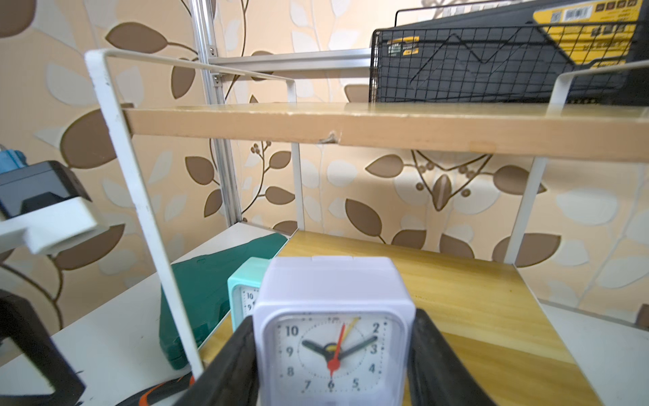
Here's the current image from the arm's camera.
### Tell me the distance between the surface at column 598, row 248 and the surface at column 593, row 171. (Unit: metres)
0.136 metres

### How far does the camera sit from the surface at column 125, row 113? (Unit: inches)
4.4 inches

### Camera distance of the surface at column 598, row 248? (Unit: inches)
15.8 inches

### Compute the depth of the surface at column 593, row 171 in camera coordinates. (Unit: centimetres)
37.1 centimetres

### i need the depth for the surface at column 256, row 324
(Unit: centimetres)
7.6 centimetres

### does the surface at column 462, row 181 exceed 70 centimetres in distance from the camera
no

